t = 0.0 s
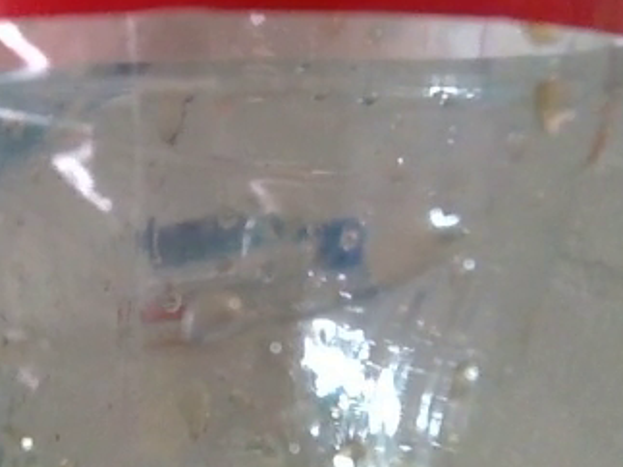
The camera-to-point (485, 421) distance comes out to 0.38 meters.
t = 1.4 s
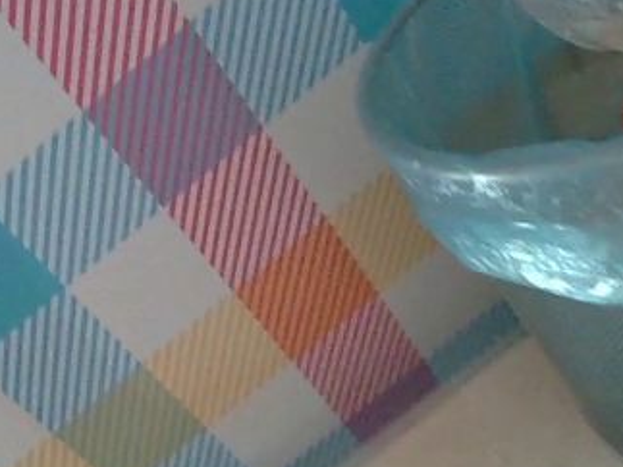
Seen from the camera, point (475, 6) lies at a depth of 0.46 meters.
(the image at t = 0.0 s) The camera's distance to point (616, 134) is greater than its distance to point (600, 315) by 0.07 meters.
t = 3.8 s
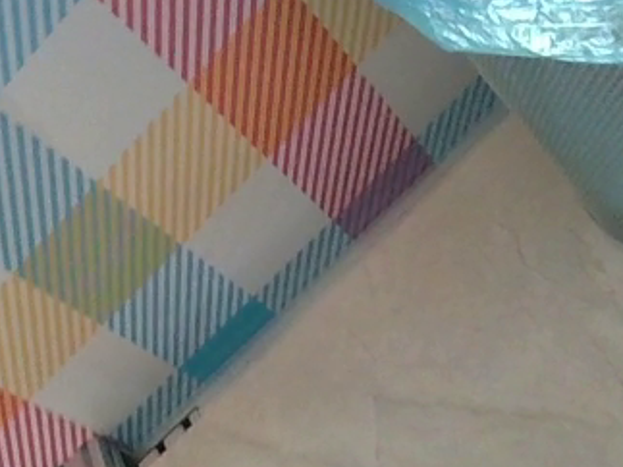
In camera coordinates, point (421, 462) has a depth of 0.44 meters.
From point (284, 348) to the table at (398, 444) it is 0.12 meters.
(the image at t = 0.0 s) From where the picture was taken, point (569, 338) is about 0.39 meters away.
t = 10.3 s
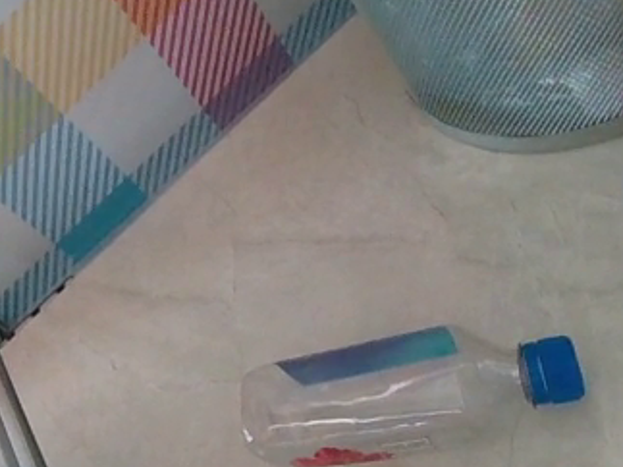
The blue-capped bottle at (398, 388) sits 0.37 meters from the camera.
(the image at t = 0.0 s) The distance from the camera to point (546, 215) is 0.43 meters.
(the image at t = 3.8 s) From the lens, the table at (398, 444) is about 0.46 meters away.
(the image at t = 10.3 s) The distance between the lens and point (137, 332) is 0.53 meters.
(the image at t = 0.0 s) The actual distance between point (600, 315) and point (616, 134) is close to 0.12 meters.
